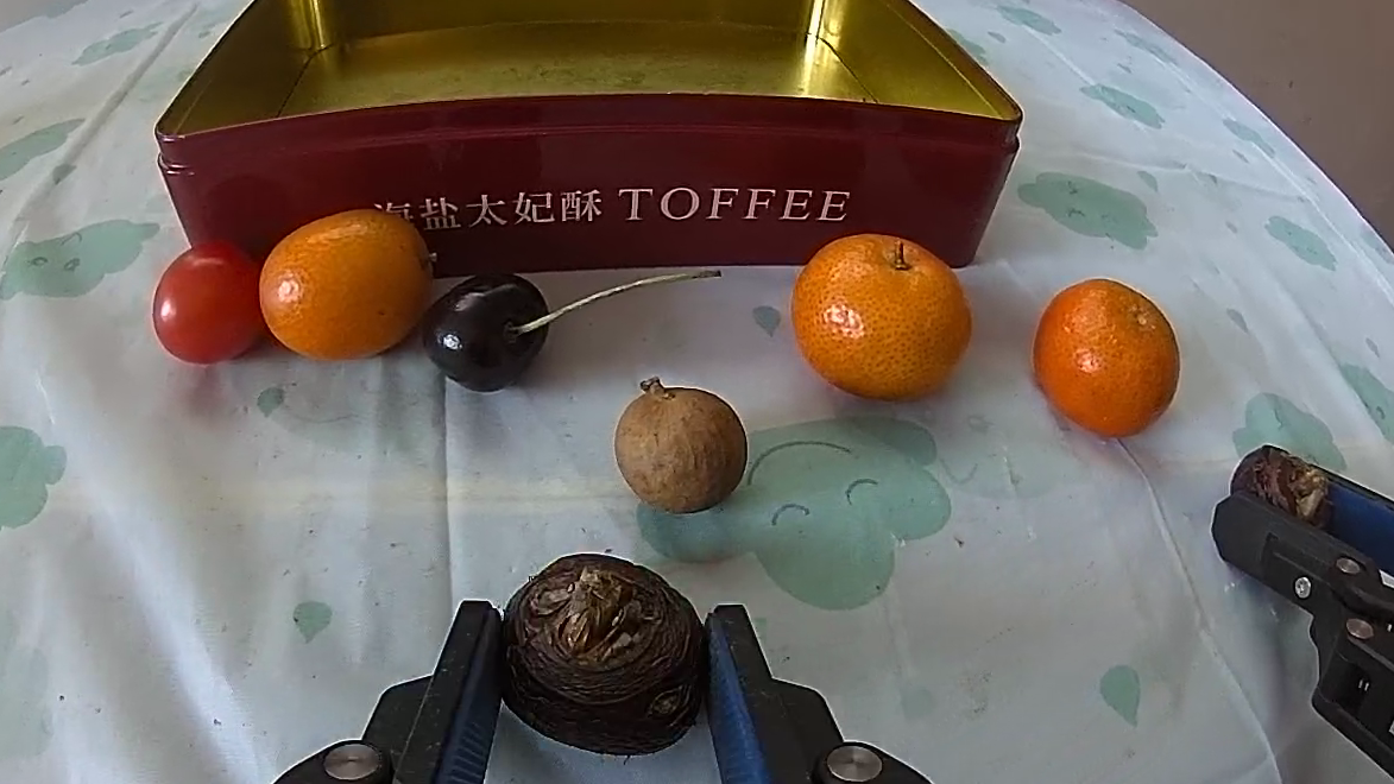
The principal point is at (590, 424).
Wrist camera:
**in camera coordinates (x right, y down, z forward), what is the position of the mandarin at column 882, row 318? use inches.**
(2.3, -0.9, 5.7)

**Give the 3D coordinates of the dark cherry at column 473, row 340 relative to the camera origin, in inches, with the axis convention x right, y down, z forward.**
(-1.1, -0.8, 5.9)

